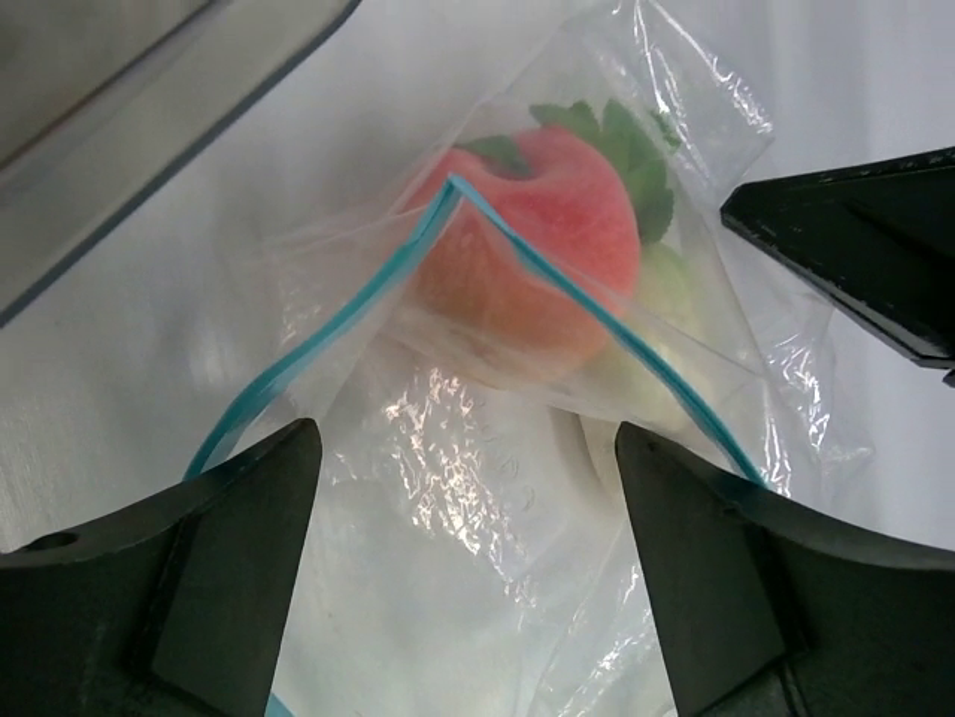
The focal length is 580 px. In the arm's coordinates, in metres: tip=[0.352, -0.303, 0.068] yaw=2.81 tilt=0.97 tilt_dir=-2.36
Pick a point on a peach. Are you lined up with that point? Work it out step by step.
Peach: at (508, 254)
Going straight down, the gripper lands at: (381, 414)
Offset right in the picture ≈ 0.020 m
Offset up in the picture ≈ 0.050 m
Picture right, in the arm's axes = (cos(yaw), sin(yaw)) = (cos(2.81), sin(2.81)) = (-0.946, 0.326)
Picture up, in the arm's axes = (-sin(yaw), cos(yaw)) = (-0.326, -0.946)
Move = offset right * picture right + offset up * picture up = 0.020 * (-0.946, 0.326) + 0.050 * (-0.326, -0.946) = (-0.035, -0.041) m
New position = tip + move = (0.352, -0.303) + (-0.035, -0.041) = (0.317, -0.344) m
Distance to move = sqrt((-0.035)^2 + (-0.041)^2) = 0.054 m
Lined up (within 0.02 m)? 0.054 >= 0.02, so no
